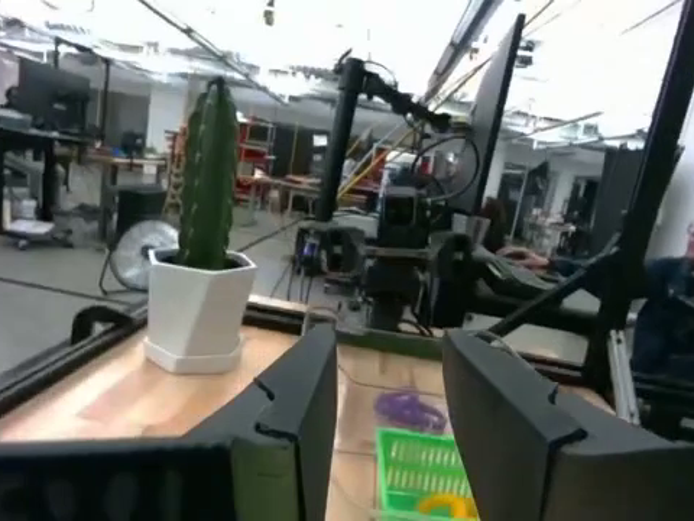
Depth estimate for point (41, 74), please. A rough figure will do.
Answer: 379 centimeters
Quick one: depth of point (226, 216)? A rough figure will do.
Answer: 59 centimeters
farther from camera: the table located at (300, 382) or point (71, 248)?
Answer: Point (71, 248)
